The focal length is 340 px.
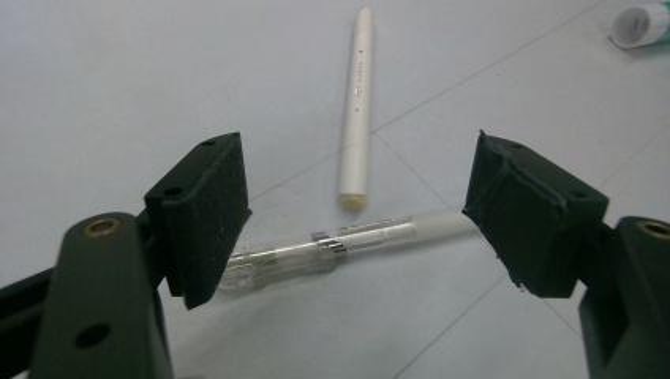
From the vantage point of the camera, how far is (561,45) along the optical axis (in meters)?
0.23

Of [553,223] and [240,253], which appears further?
[240,253]

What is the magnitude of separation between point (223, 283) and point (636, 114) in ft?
0.80

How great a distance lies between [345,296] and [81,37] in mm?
225

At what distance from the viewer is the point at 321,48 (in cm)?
21.8

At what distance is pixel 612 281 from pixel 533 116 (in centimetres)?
15.3

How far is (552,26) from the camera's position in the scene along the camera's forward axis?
241 millimetres

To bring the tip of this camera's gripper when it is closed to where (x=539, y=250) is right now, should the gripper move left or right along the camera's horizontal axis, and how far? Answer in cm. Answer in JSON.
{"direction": "right", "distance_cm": 4.4}

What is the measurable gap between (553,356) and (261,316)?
11.3 centimetres

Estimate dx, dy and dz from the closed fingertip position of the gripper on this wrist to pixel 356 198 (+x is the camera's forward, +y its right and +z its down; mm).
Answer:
(44, 5, 8)

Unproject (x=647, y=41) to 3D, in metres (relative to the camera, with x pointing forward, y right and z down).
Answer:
(0.221, 0.202, -0.096)

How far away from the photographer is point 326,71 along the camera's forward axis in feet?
0.68

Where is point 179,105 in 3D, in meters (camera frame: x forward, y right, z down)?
(0.186, -0.085, -0.046)

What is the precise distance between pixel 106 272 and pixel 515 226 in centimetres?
9.3

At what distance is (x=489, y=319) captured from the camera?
13.6cm

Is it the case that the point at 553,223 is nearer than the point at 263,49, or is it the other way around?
the point at 553,223

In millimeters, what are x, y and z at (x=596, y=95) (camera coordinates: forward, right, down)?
(206, 158, -57)

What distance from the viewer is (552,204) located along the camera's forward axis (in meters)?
0.08

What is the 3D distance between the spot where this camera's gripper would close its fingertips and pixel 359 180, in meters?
0.05

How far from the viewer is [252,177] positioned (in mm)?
165

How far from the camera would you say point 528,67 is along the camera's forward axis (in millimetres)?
217

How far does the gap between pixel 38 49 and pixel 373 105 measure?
0.661 ft

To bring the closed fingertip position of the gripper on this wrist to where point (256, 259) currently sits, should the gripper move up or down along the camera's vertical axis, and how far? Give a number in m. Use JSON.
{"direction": "down", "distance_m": 0.033}

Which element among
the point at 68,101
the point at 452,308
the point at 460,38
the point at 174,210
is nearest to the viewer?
the point at 174,210

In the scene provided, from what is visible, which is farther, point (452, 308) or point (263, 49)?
point (263, 49)

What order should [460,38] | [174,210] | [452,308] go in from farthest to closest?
[460,38], [452,308], [174,210]

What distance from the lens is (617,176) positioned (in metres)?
0.17
